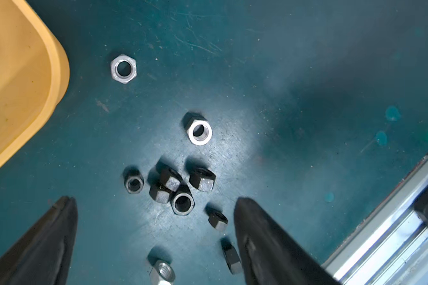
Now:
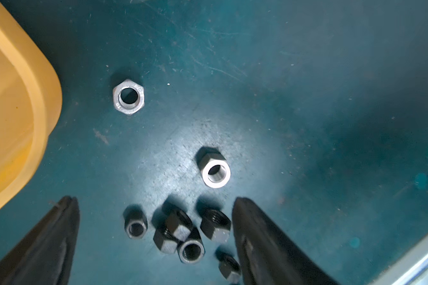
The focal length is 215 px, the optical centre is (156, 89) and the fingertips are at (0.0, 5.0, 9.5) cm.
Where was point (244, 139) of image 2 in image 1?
[223, 104]
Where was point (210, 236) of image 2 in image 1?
[198, 186]
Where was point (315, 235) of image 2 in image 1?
[292, 191]
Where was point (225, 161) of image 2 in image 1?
[207, 122]
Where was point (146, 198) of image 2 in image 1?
[142, 159]
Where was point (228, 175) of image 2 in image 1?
[211, 134]
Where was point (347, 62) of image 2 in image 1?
[304, 37]
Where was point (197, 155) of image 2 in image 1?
[184, 119]
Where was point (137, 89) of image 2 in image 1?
[130, 62]
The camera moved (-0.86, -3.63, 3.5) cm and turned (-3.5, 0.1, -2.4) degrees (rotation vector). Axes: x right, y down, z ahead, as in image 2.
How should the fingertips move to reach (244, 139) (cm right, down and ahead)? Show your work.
Same point in image 1: (223, 104)
Lens distortion: small
Without the rotation = (223, 104) rotated by (3.5, -0.1, 2.4) degrees = (222, 94)
Disparity in y = 94 - 139 = -45 px
Pixels from centre = 94 - 89 = 5 px
Depth = (focal length · move down - pixels from centre · move ahead) / disparity = (215 · (-3.63) - 5 · 3.5) / (-45) = (-780.45 - 17.5) / (-45) = -797.95 / (-45) = 17.7 cm
Right of the camera ≈ 7.3 cm
Down from the camera ≈ 3.9 cm
From the fingertips = (right, down, depth) - fingertips = (7.3, 3.9, 17.7) - (0.0, 5.0, 9.5) = (7.3, -1.1, 8.2) cm
Between the fingers? no
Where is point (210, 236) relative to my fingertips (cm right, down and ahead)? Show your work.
Same point in image 1: (198, 186)
Lens distortion: small
Without the rotation = (198, 186) rotated by (3.5, -0.1, 2.4) degrees = (193, 172)
Disparity in y = 172 - 236 = -64 px
Pixels from centre = 172 - 89 = 83 px
Depth = (focal length · move down - pixels from centre · move ahead) / disparity = (215 · (-3.63) - 83 · 3.5) / (-64) = (-780.45 - 290.5) / (-64) = -1070.95 / (-64) = 16.7 cm
Right of the camera ≈ 4.3 cm
Down from the camera ≈ 10.7 cm
From the fingertips = (right, down, depth) - fingertips = (4.3, 10.7, 16.7) - (0.0, 5.0, 9.5) = (4.3, 5.7, 7.2) cm
Between the fingers? no
